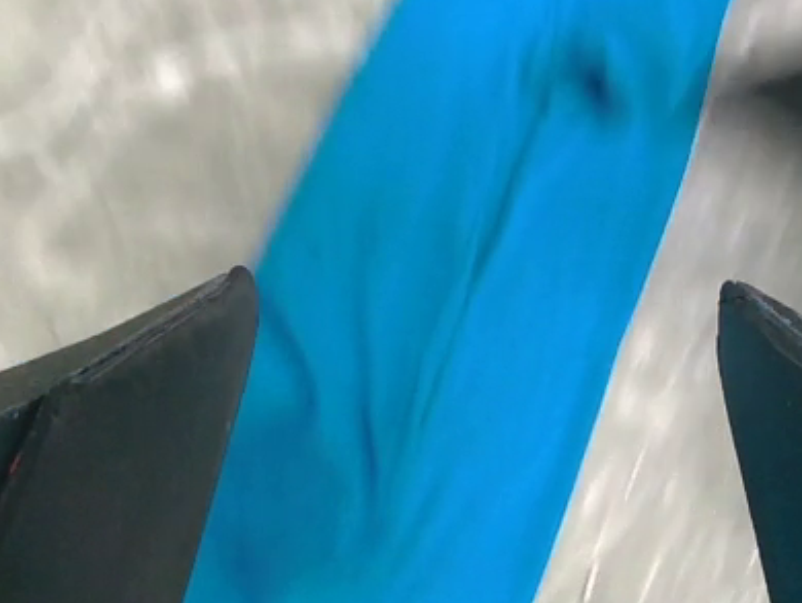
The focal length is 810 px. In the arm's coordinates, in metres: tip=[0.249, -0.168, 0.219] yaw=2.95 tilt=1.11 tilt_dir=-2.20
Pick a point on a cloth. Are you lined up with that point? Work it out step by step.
Cloth: at (451, 272)
Where the gripper would land if lowered vertically: (150, 270)
Gap right in the image ≈ 0.137 m
Gap up in the image ≈ -0.001 m
Image right, in the arm's axes = (cos(yaw), sin(yaw)) = (cos(2.95), sin(2.95)) = (-0.982, 0.190)
Image up, in the arm's axes = (-sin(yaw), cos(yaw)) = (-0.190, -0.982)
Move = gap right × image right + gap up × image up = 0.137 × (-0.982, 0.190) + (-0.001) × (-0.190, -0.982) = (-0.134, 0.027) m
Goal = tip + move = (0.249, -0.168) + (-0.134, 0.027) = (0.115, -0.141) m
Distance to move = √((-0.134)² + 0.027²) = 0.137 m
Lined up (within 0.02 m)? 0.137 ≥ 0.02, so no
